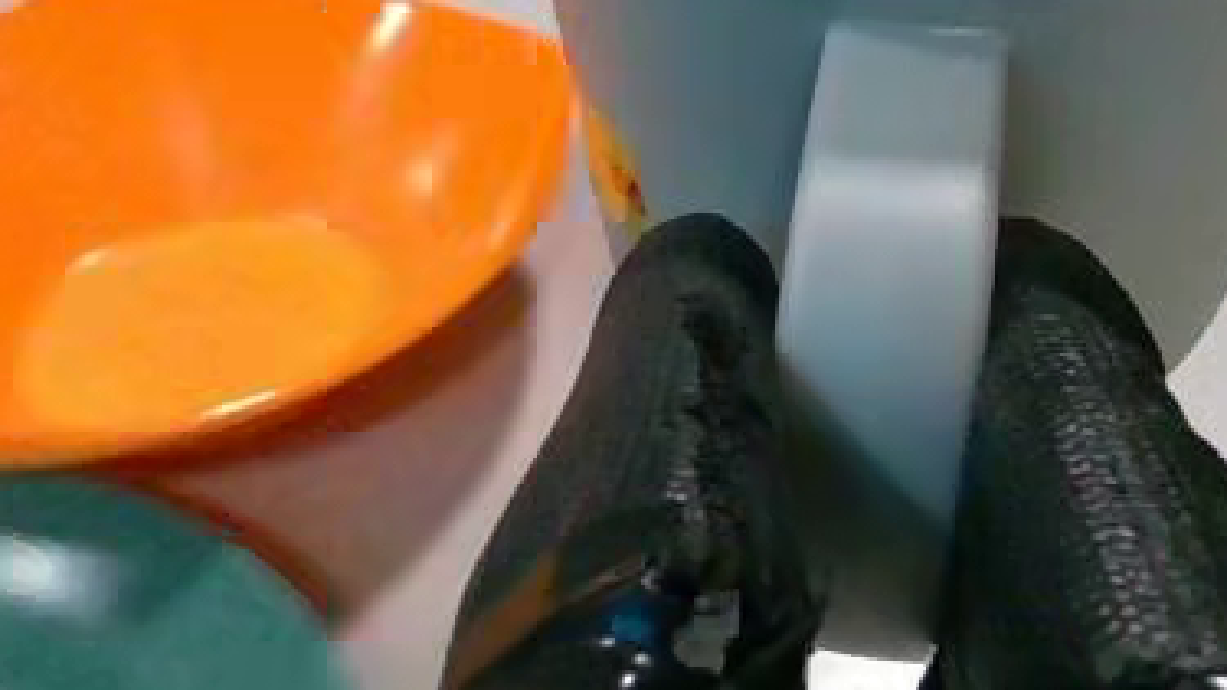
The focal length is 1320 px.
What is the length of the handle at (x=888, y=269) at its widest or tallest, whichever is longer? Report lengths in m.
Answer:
0.04m
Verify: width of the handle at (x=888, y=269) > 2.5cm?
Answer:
nope
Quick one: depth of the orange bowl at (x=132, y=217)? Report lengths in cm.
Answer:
35cm
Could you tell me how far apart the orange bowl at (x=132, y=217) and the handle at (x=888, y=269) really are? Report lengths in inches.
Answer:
13in
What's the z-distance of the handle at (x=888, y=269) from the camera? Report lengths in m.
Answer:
0.07m
